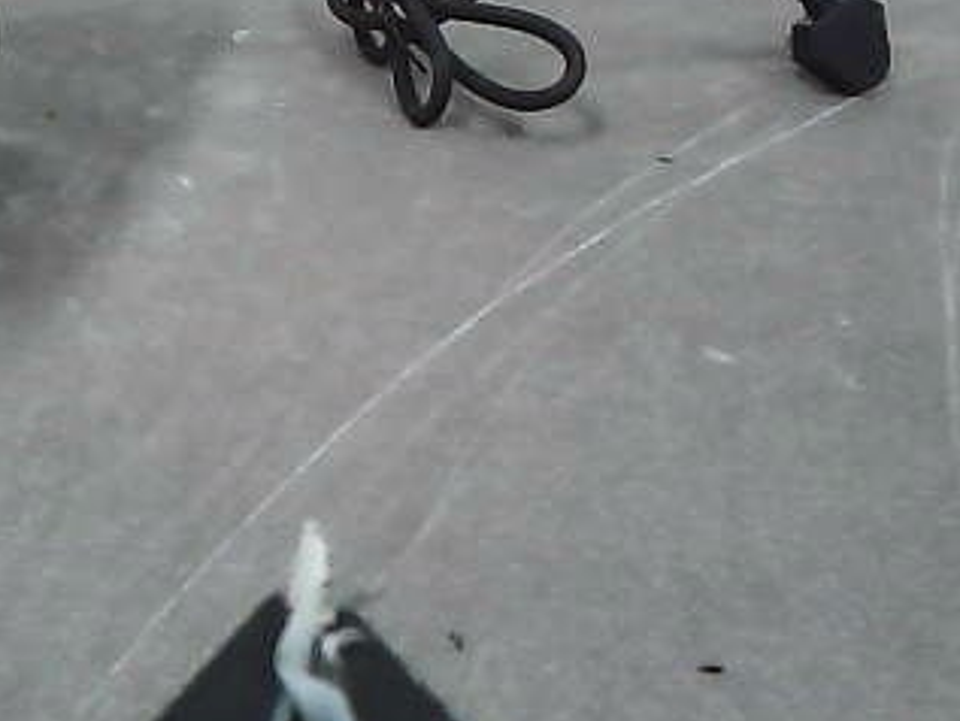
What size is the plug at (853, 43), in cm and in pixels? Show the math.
Actual size ≈ 3.4 cm
Opposite edges: (810, 72), (886, 21)
Size in the image = √((886 - 810)² + (72 - 21)²) = 92 px
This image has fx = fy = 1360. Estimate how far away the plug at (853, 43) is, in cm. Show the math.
Distance from the camera = focal length · actual size / size in the image = 1360 · 3.4 / 92 = 50.3 cm
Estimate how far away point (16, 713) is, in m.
0.27
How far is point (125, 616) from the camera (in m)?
0.29
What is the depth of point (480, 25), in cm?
58.0
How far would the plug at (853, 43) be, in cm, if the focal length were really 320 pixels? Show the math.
Distance from the camera = focal length · actual size / size in the image = 320 · 3.4 / 92 = 11.8 cm
